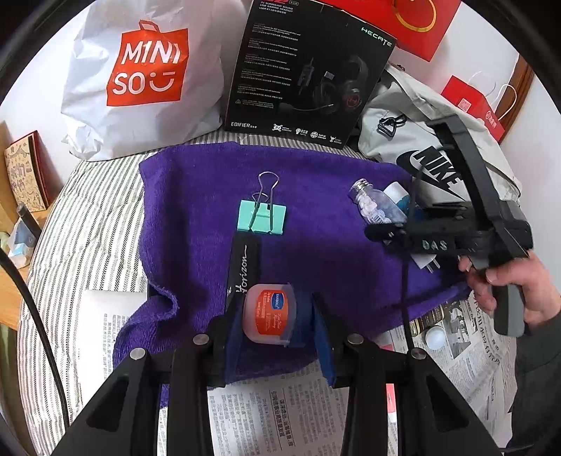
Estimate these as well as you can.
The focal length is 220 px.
Question: Please determine whether the orange label at pixel column 270, row 317 is closer to the camera than the black bar at pixel column 244, row 267.
Answer: yes

Question: Tell me: the surface at column 230, row 241 or the black headset box at pixel column 309, row 70, which is nearer the camera?
Answer: the surface at column 230, row 241

Question: At what distance from the camera does the purple towel at pixel column 196, row 196 appear? No need to be exact. Don't use digits.
Answer: one hundred ninety-seven millimetres

Question: The teal binder clip at pixel column 262, row 219: more than 300 millimetres from the lens or not?
Answer: no

Question: Give me the range from the camera to the surface at column 190, row 180. No need to be exact. Don't use digits.
Answer: one hundred ninety-seven millimetres

Question: I want to know how far the surface at column 355, row 375 is from the camera. No need to be exact. Don't use digits.
Answer: sixty-two millimetres

Question: What's the spatial distance between the purple towel at pixel column 196, row 196 and the black bar at pixel column 244, row 267? No need to be exact. Don't use digits.
Answer: ninety millimetres

